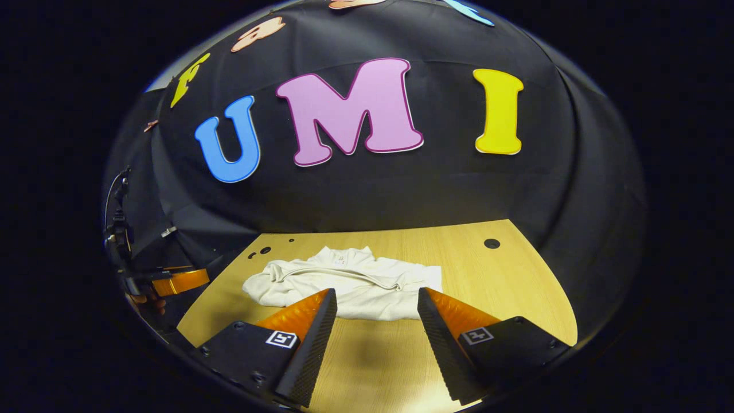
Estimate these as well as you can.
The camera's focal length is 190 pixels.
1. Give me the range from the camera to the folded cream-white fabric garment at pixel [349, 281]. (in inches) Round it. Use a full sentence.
The estimated depth of the folded cream-white fabric garment at pixel [349, 281] from the camera is 18 in.
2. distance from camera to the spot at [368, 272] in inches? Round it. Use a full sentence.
Measured from the camera, the spot at [368, 272] is 19 in away.
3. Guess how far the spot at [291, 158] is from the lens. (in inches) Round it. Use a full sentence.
In this image, the depth of the spot at [291, 158] is roughly 19 in.
